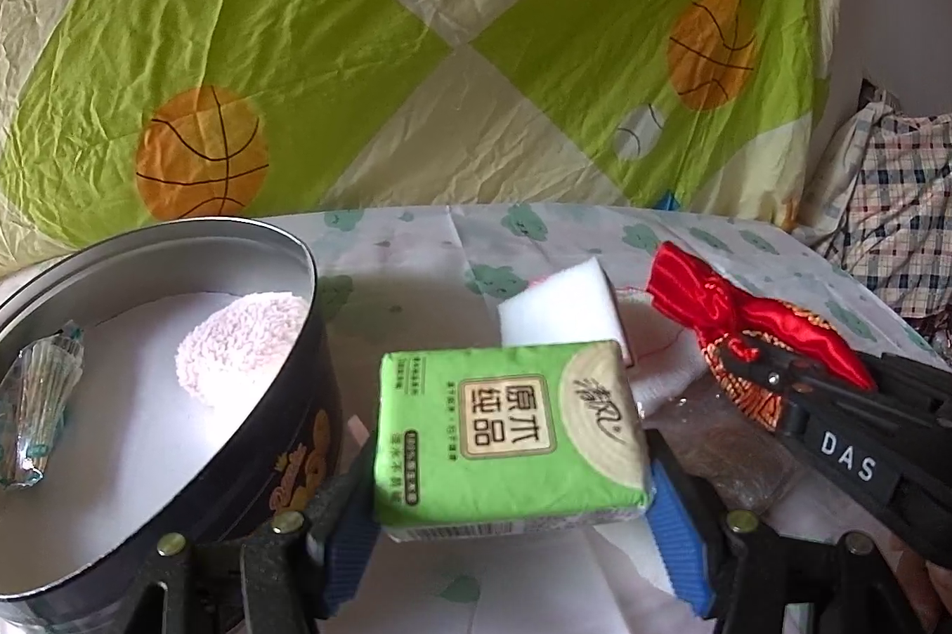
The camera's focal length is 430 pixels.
**Question:** If the true camera distance of the white sponge block at (572, 305) were mistakenly recorded as the distance of the green tissue pack, would the recorded value for the green tissue pack be too low or too high?
**Answer:** too high

**Question:** If this photo were converted to a disparity image with closer points shown lighter, which would be lighter, the green tissue pack or the white sponge block at (572, 305)?
**Answer:** the green tissue pack

